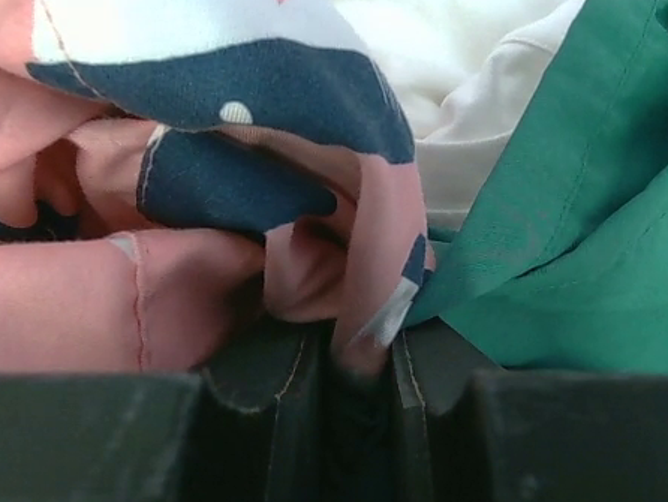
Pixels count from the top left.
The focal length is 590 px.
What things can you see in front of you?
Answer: Pink patterned cloth, green cloth, white cloth and dark gripper fingers.
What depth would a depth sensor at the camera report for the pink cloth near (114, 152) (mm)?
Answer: about 90 mm
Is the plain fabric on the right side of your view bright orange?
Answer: No, it's green.
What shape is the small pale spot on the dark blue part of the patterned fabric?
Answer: Roughly a rounded dome or oval.
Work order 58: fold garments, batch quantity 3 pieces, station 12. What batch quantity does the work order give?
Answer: 3 pieces.
